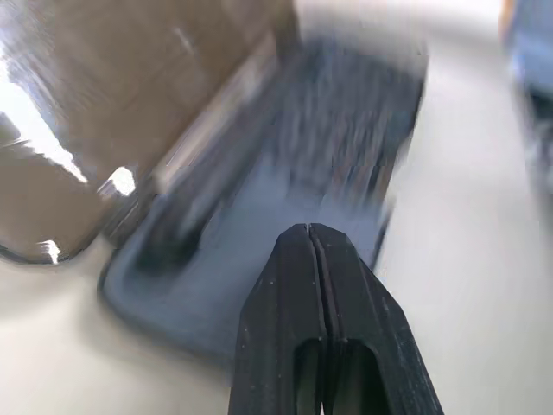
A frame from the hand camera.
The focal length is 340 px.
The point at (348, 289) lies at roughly 64 mm from the camera.
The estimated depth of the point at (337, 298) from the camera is 62 mm.
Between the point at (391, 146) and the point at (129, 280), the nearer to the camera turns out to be the point at (129, 280).
